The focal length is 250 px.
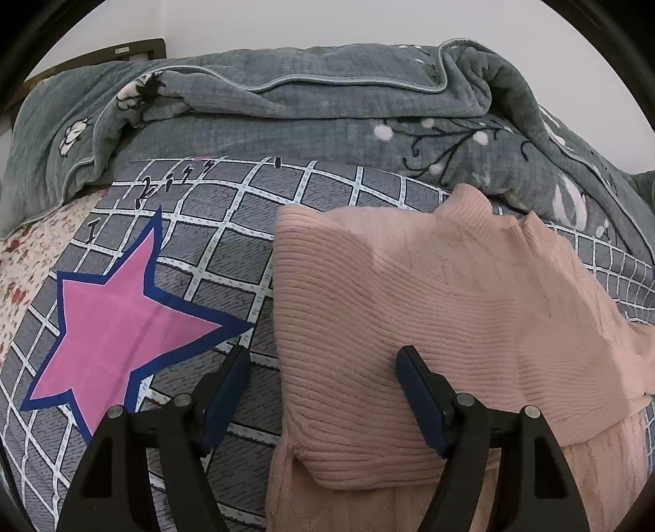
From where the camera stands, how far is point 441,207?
20.2cm

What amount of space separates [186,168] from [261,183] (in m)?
0.081

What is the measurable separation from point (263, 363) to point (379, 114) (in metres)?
0.248

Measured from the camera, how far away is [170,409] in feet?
0.204

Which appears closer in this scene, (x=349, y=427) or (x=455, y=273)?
(x=349, y=427)

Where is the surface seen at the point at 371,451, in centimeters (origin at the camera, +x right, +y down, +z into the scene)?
(1.9, 6.6, 8.2)

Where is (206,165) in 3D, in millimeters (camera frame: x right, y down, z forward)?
(-106, -108, 190)

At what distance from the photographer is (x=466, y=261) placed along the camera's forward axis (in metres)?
0.162

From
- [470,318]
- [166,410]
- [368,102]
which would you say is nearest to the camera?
[166,410]

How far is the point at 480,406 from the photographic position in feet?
0.208

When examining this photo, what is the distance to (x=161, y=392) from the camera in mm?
93

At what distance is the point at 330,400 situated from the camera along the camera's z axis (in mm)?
95

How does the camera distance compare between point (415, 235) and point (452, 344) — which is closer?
point (452, 344)

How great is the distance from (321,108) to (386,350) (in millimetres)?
229

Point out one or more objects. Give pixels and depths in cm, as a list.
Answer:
- pink star (118, 327): 10.9 cm
- grey-green floral blanket (327, 110): 20.8 cm
- pink ribbed knit sweater (430, 311): 13.3 cm
- grey checked bed cover (229, 229): 15.9 cm

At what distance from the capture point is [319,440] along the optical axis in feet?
0.269

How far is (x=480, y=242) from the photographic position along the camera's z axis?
177 millimetres

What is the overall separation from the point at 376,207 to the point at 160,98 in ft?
0.907
